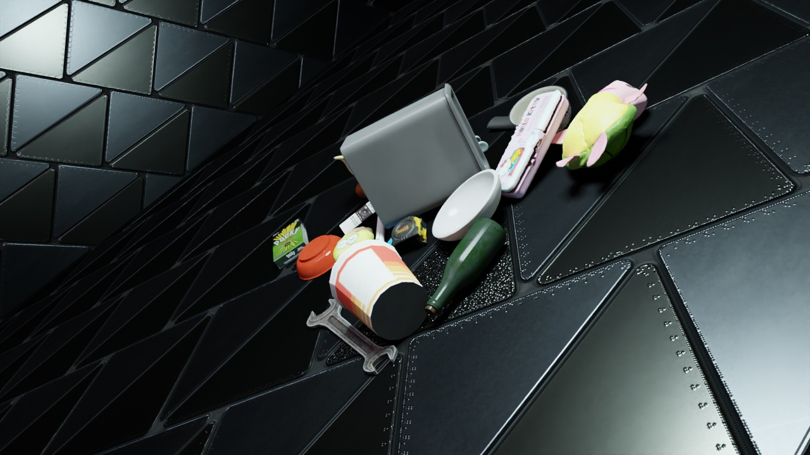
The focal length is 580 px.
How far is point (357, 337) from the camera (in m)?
0.92
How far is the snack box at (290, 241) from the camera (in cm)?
135.4
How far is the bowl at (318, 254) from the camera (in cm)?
120.5
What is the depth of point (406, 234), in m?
1.04
